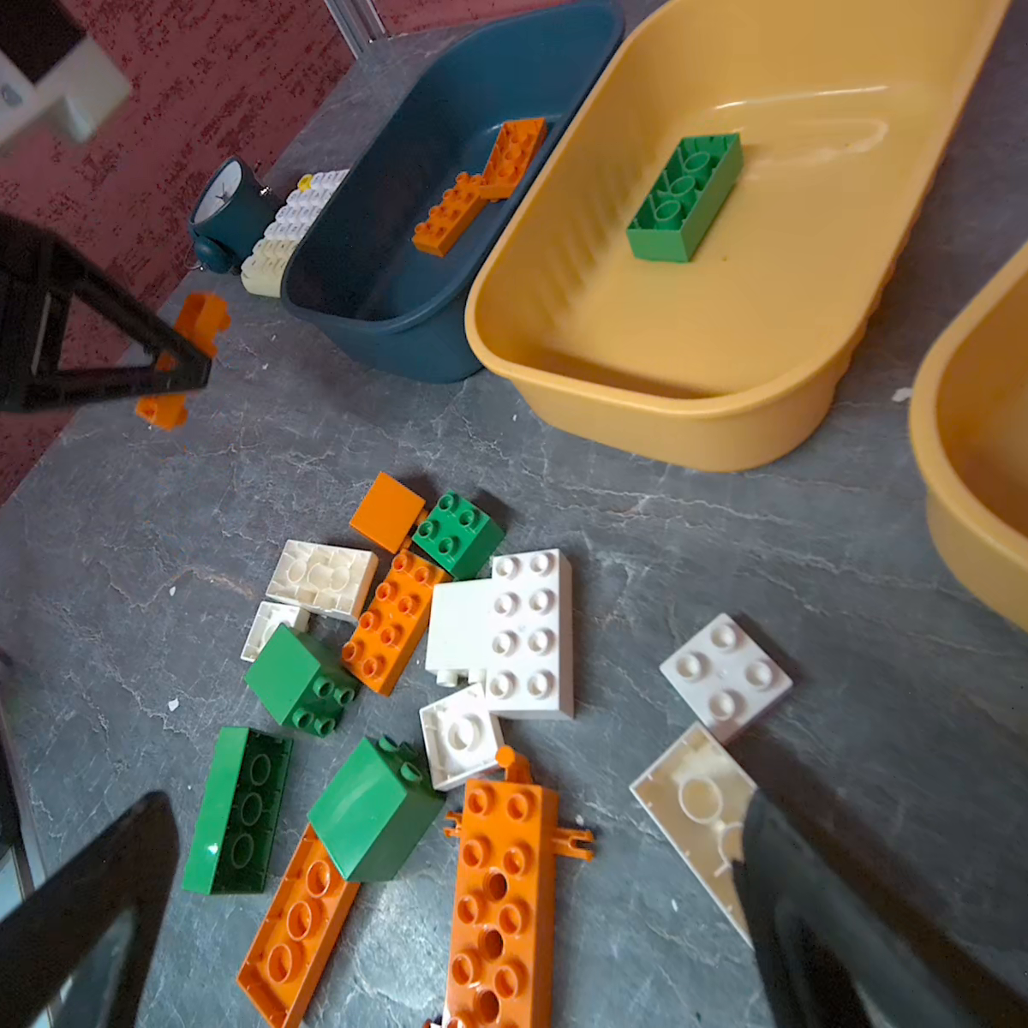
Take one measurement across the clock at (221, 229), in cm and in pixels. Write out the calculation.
Real size ≈ 9.1 cm
Opposite edges: (200, 262), (256, 179)
Apparent size = sqrt((256 - 200)^2 + (262 - 179)^2) = 100 px
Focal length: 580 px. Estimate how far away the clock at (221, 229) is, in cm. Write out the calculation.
Distance from the camera = focal length * real size / apparent size = 580 * 9.1 / 100 = 52.8 cm
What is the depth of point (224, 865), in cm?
25.7
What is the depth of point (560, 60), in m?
0.388
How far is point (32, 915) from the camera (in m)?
0.067
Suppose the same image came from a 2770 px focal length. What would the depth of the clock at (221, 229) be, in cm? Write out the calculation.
Distance from the camera = focal length * real size / apparent size = 2770 * 9.1 / 100 = 252.1 cm
